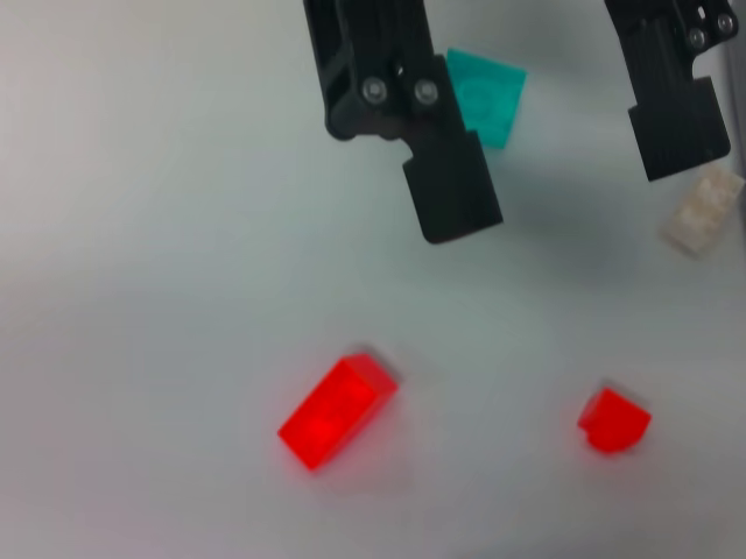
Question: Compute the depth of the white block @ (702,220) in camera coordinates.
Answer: about 24.8 cm

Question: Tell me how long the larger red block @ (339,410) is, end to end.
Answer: about 4.0 cm

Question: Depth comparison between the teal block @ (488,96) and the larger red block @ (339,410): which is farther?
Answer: the teal block

